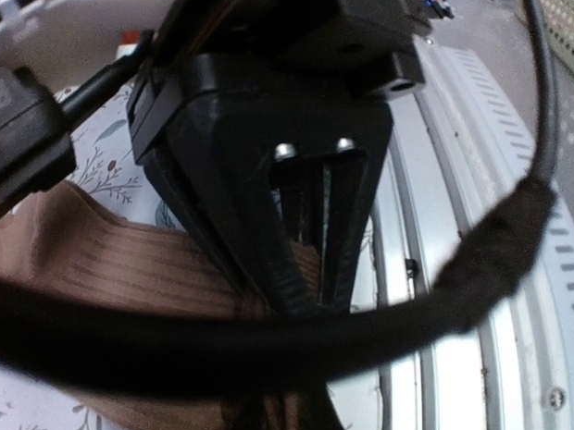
Q: farther from camera: point (283,151) or point (50,243)?
A) point (283,151)
B) point (50,243)
A: B
Q: Which one is more in the foreground, point (256,144) or point (333,232)?
A) point (256,144)
B) point (333,232)
A: A
Q: From the camera, how far is point (419,102)?
A) 0.351m
B) 0.187m
C) 1.236m
D) 0.659m
A: B
Q: Which is further off, point (418,364) or point (447,78)?
A) point (447,78)
B) point (418,364)
A: A
Q: Measure point (418,364) to point (256,144), straight line.
A) 0.203m
B) 0.098m
A: B
Q: How far is point (447,78) away from point (419,102)?
A) 0.035m
B) 0.017m
C) 0.051m
D) 0.025m
A: C
